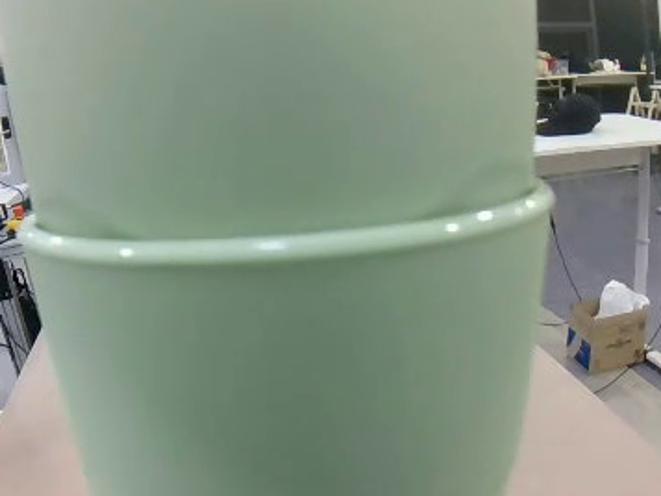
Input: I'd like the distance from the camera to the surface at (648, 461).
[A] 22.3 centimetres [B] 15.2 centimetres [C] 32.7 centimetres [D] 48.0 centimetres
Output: D
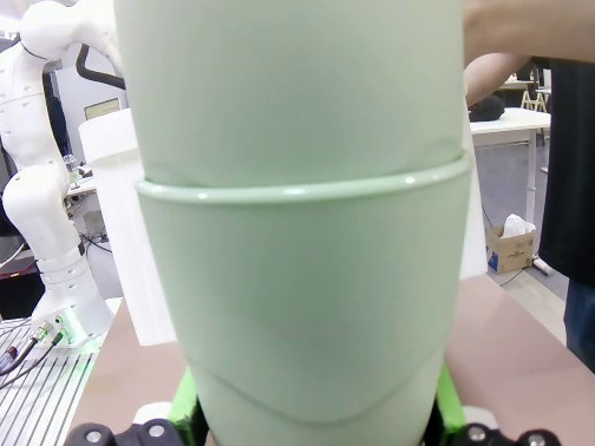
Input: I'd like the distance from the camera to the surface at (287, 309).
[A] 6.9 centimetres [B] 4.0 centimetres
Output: A
